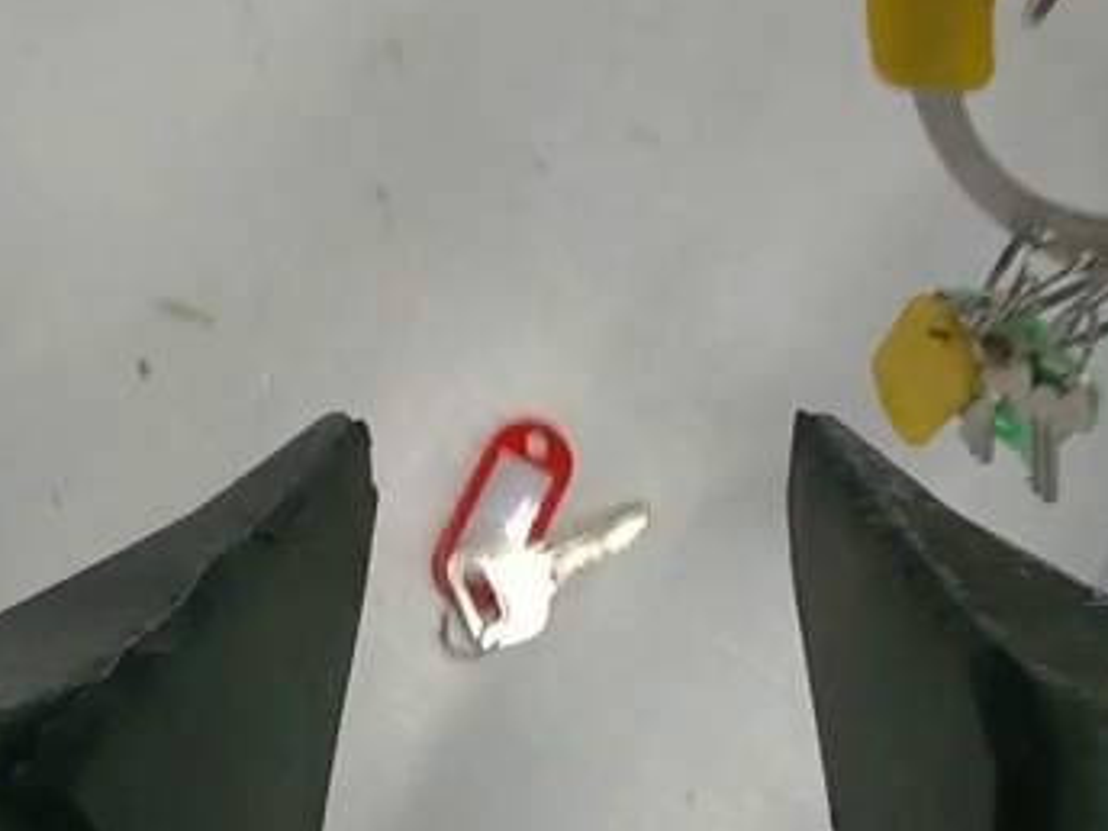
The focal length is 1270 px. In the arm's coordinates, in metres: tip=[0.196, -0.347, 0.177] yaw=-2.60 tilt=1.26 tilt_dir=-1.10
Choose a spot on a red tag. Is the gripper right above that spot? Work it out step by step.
Red tag: at (513, 494)
Where the gripper would land: (437, 603)
Offset right in the image ~ 0.017 m
Offset up in the image ~ 0.026 m
Image right, in the arm's axes = (cos(yaw), sin(yaw)) = (cos(-2.60), sin(-2.60)) = (-0.857, -0.516)
Image up, in the arm's axes = (-sin(yaw), cos(yaw)) = (0.516, -0.857)
Move = offset right * image right + offset up * image up = 0.017 * (-0.857, -0.516) + 0.026 * (0.516, -0.857) = (-0.001, -0.031) m
Goal = tip + move = (0.196, -0.347) + (-0.001, -0.031) = (0.195, -0.378) m
Distance to move = sqrt((-0.001)**2 + (-0.031)**2) = 0.031 m
Lined up (within 0.02 m)? 0.031 >= 0.02, so no
